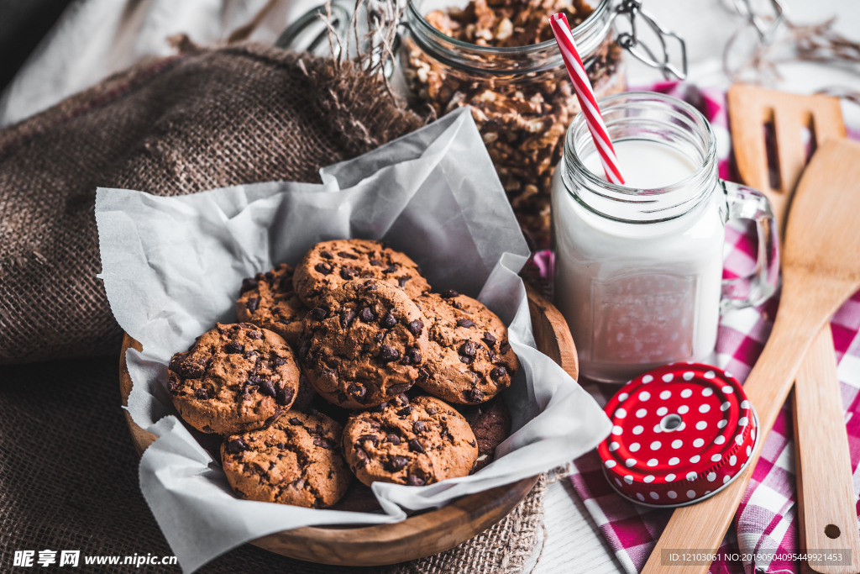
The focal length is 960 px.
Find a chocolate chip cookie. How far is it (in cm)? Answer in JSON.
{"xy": [408, 442], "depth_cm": 41.3}
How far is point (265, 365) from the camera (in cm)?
43.4
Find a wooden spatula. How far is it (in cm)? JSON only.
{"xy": [786, 137], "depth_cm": 58.6}
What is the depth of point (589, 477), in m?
0.48
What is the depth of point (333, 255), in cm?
47.0
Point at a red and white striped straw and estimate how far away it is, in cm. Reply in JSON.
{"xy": [585, 97], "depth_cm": 43.7}
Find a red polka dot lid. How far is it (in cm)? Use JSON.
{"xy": [677, 434], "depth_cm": 46.3}
